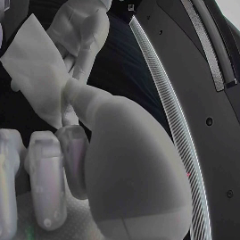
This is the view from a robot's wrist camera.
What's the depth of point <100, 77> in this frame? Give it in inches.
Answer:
Somewhere near 44.3 in.
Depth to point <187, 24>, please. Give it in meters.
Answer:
Point <187, 24> sits about 1.462 m away.
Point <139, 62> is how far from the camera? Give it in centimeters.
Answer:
Point <139, 62> sits about 185.9 cm away.
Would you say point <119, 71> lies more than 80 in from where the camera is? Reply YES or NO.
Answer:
NO
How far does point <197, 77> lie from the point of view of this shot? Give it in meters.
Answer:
1.326 m or so.
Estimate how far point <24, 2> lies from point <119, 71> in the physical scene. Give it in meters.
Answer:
1.125 m
